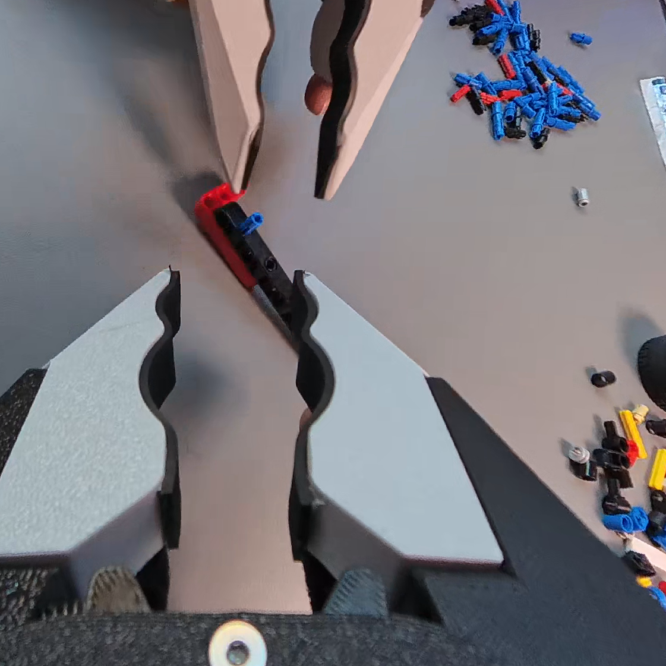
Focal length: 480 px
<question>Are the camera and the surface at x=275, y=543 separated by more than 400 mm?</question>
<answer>no</answer>
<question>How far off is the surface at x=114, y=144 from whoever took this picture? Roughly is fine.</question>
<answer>170 mm from the camera.</answer>
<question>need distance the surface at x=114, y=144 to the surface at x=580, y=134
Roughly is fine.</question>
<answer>roughly 295 mm</answer>
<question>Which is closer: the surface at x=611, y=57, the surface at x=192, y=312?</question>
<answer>It looks like the surface at x=192, y=312 is nearer.</answer>
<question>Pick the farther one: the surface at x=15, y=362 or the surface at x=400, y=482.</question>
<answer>The surface at x=15, y=362 is deeper.</answer>
